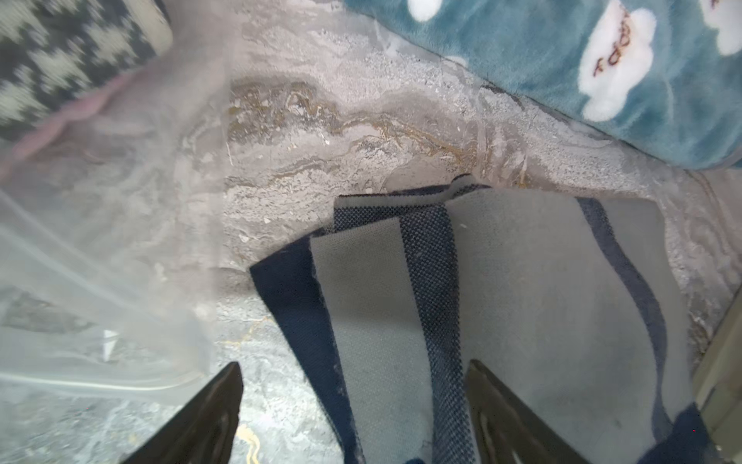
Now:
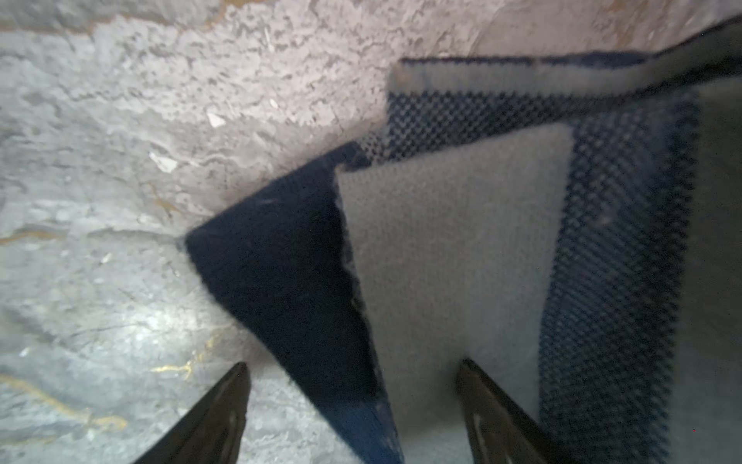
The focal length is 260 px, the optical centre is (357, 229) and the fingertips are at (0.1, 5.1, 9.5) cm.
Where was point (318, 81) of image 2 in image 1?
[311, 203]
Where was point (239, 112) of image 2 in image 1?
[276, 217]
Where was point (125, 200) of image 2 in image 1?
[225, 254]
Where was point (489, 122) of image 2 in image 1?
[375, 217]
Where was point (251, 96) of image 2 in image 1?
[282, 210]
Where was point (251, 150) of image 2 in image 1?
[280, 232]
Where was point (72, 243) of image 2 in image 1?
[201, 272]
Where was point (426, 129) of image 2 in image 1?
[348, 221]
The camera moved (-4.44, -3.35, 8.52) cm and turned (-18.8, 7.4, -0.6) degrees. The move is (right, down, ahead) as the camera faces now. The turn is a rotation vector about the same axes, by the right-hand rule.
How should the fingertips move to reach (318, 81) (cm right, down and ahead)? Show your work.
Same point in image 1: (311, 203)
Lens distortion: small
With the camera's turn undone = (311, 203) rotated by (18.8, -7.4, 0.6) degrees = (270, 107)
Shift in x = 270 - 318 = -48 px
Pixels from centre = 270 - 357 = -87 px
Depth = (focal length * move right - pixels from centre * move ahead) / shift = (260 * (-4.44) - (-87) * 8.52) / (-48) = (-1154.4 - (-741.24)) / (-48) = -413.16 / (-48) = 8.6 cm
Right of the camera ≈ -1.3 cm
Down from the camera ≈ -4.5 cm
From the fingertips = (right, down, depth) - fingertips = (-1.3, -4.5, 8.6) - (0.1, 5.1, 9.5) = (-1.4, -9.6, -0.9) cm
If I closed now, would that point be between the fingertips? no
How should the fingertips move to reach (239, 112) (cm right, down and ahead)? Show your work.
Same point in image 1: (276, 217)
Lens distortion: small, but non-square pixels can throw off triangulation
Depth by eye ≈ 7.9 cm
Right of the camera ≈ -3.6 cm
Down from the camera ≈ -3.3 cm
From the fingertips = (right, down, depth) - fingertips = (-3.6, -3.3, 7.9) - (0.1, 5.1, 9.5) = (-3.7, -8.4, -1.6) cm
If I closed now, would that point be between the fingertips? no
